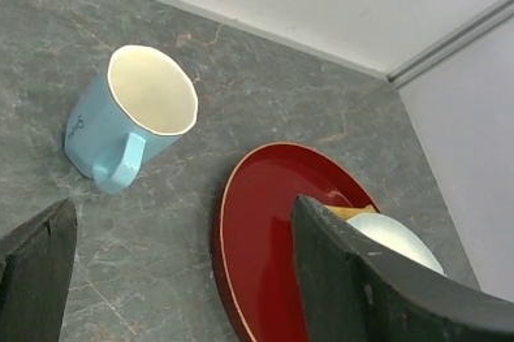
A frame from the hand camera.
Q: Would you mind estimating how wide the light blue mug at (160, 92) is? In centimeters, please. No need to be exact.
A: ~8 cm.
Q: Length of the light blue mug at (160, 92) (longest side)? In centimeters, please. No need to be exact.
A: ~12 cm.
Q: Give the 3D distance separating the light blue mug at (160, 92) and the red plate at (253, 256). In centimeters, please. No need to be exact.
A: ~21 cm.
